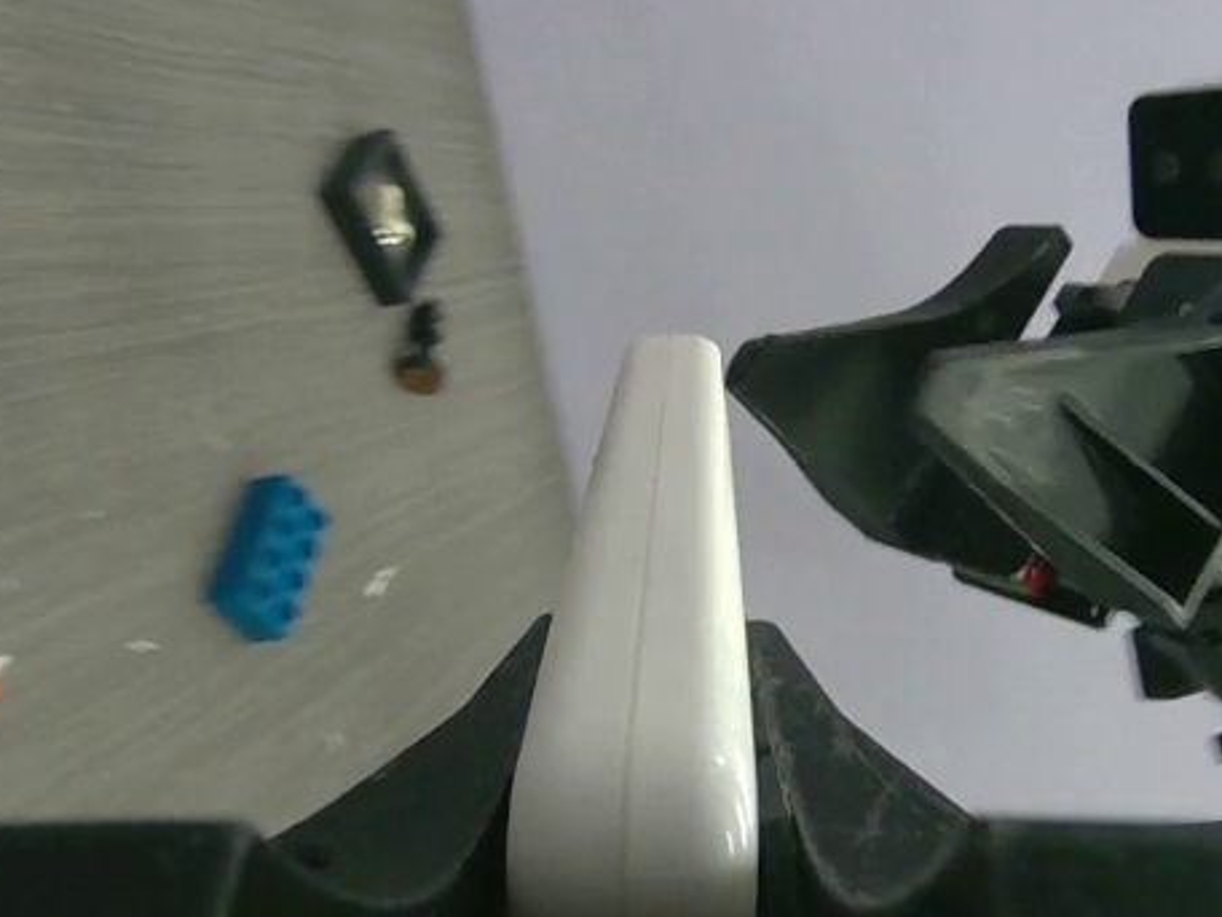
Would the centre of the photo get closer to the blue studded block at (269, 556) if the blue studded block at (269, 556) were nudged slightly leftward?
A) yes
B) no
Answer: B)
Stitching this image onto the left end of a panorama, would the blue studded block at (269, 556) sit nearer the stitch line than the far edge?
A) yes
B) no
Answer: B)
